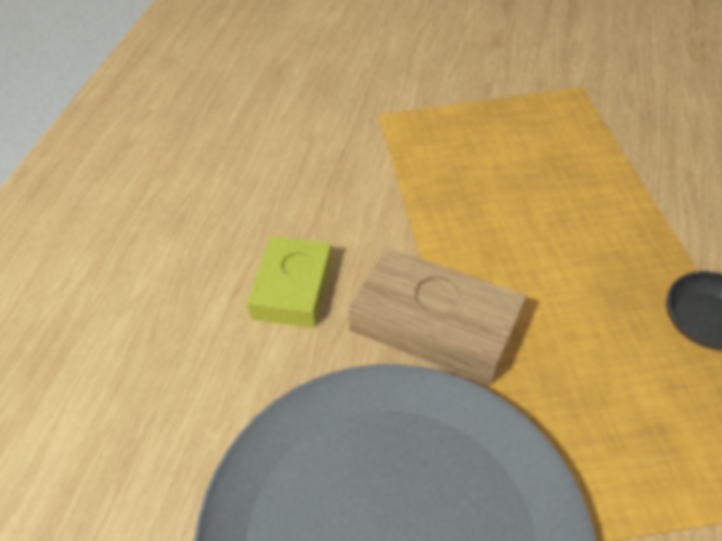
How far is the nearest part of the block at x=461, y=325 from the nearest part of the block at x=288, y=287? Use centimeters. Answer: Approx. 2.6 cm
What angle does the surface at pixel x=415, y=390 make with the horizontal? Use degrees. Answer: Approx. 28°
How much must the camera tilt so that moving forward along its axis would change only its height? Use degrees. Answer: Approx. 40°
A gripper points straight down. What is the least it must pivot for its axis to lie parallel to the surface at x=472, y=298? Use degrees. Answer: Approx. 90°
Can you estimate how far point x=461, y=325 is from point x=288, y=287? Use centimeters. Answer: Approx. 12.8 cm
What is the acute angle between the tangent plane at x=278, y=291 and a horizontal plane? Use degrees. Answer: Approx. 0°
